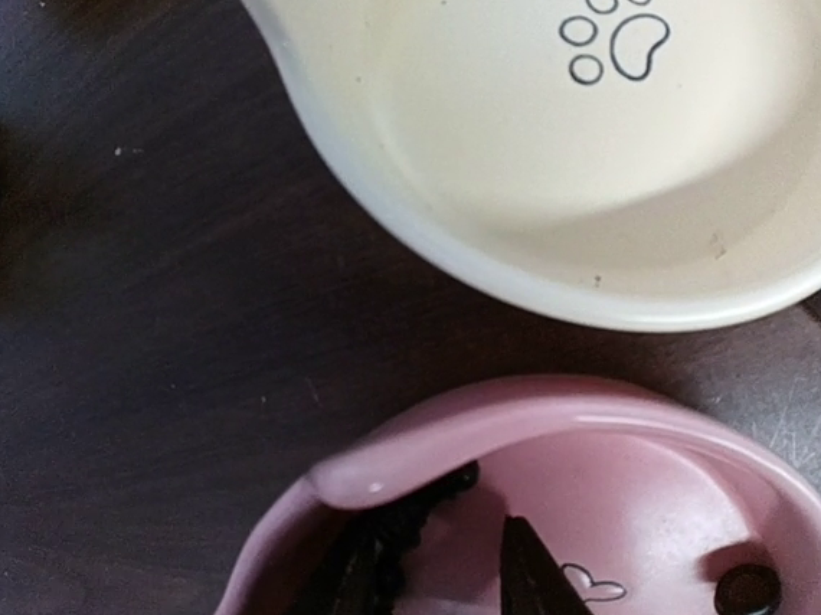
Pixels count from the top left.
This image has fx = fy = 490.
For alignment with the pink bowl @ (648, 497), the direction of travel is right.
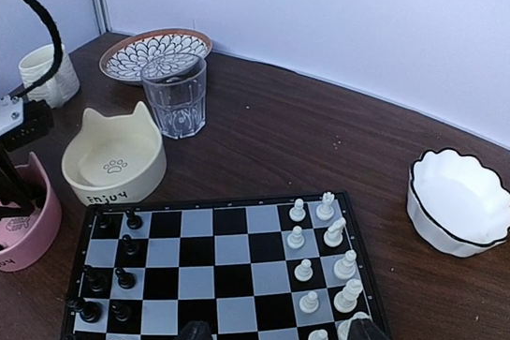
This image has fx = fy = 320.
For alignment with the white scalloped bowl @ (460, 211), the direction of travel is right.
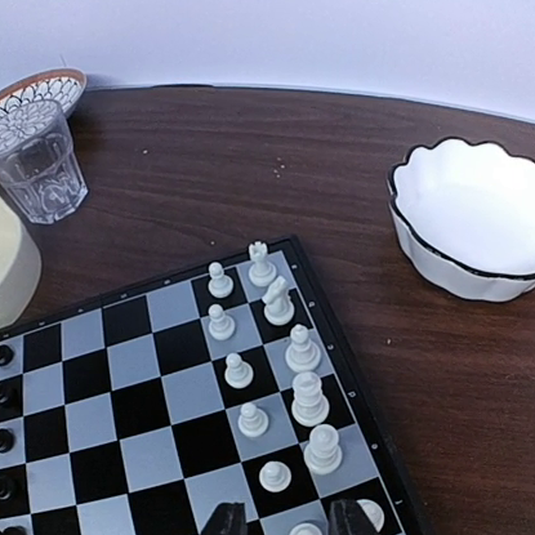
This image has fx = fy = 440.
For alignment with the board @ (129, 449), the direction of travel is left.
